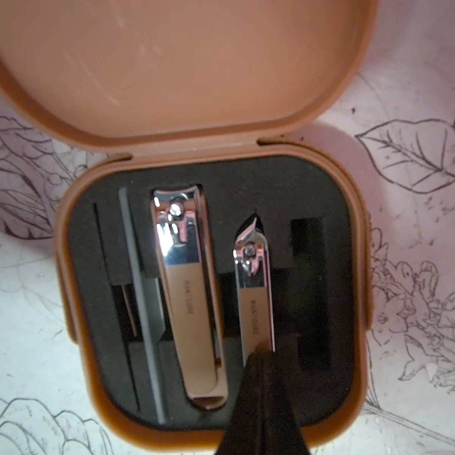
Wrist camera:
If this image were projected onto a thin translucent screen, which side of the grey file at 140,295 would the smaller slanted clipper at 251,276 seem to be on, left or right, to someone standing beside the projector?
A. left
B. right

B.

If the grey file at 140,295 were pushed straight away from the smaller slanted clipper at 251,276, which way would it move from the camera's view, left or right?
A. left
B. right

A.

